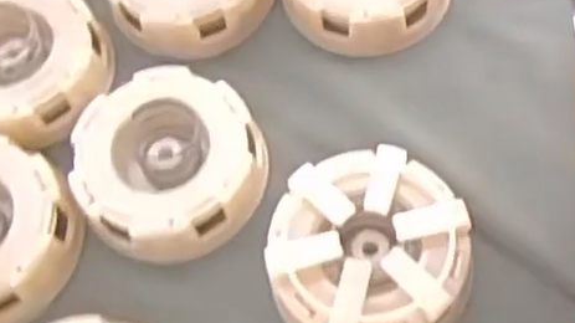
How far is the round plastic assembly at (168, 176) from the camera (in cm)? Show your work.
Edge pixels: (68, 175), (268, 174)
Actual size ≈ 6.6 cm
Size in pixels = √((268 − 68)² + (175 − 174)²) = 200 px
Focal length ≈ 850 px
Depth = focal length × actual size / size in pixels = 850 × 6.6 / 200 = 28.1 cm
